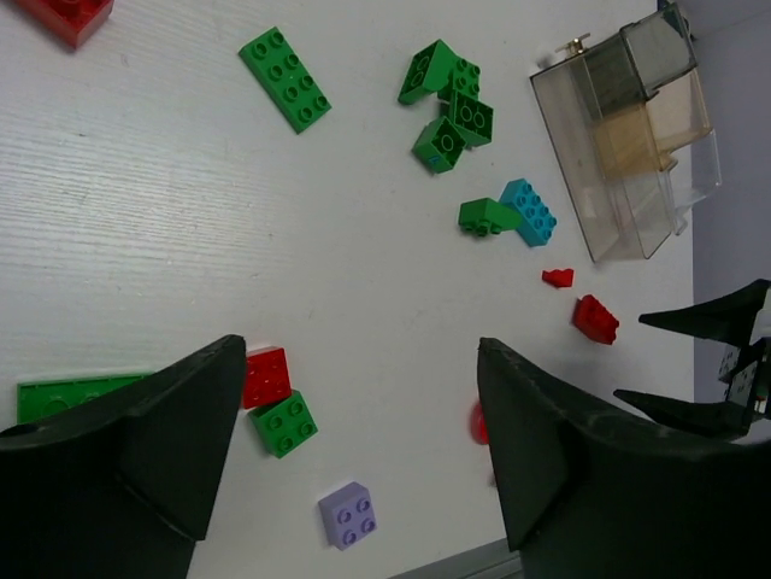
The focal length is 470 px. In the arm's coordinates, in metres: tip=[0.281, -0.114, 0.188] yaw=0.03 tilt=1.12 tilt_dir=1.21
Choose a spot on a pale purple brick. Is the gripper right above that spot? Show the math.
Pale purple brick: pixel (346, 509)
Where the gripper would land: (194, 343)
Error right in the image ~ 0.101 m
Error up in the image ~ -0.114 m
Image right, in the arm's axes = (cos(yaw), sin(yaw)) = (cos(0.03), sin(0.03)) = (1.000, 0.030)
Image up, in the arm's axes = (-sin(yaw), cos(yaw)) = (-0.030, 1.000)
Move = error right * image right + error up * image up = 0.101 * (1.000, 0.030) + (-0.114) * (-0.030, 1.000) = (0.104, -0.111) m
Goal = tip + move = (0.281, -0.114) + (0.104, -0.111) = (0.385, -0.225) m
Distance to move = sqrt(0.104**2 + (-0.111)**2) = 0.152 m
Lined up (within 0.02 m)? 0.152 >= 0.02, so no
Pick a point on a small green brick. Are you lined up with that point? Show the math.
Small green brick: pixel (440, 145)
Where the gripper would land: (194, 343)
Error right in the image ~ 0.180 m
Error up in the image ~ 0.160 m
Image right, in the arm's axes = (cos(yaw), sin(yaw)) = (cos(0.03), sin(0.03)) = (1.000, 0.030)
Image up, in the arm's axes = (-sin(yaw), cos(yaw)) = (-0.030, 1.000)
Move = error right * image right + error up * image up = 0.180 * (1.000, 0.030) + 0.160 * (-0.030, 1.000) = (0.175, 0.165) m
Goal = tip + move = (0.281, -0.114) + (0.175, 0.165) = (0.456, 0.051) m
Distance to move = sqrt(0.175**2 + 0.165**2) = 0.241 m
Lined up (within 0.02 m)? 0.241 >= 0.02, so no
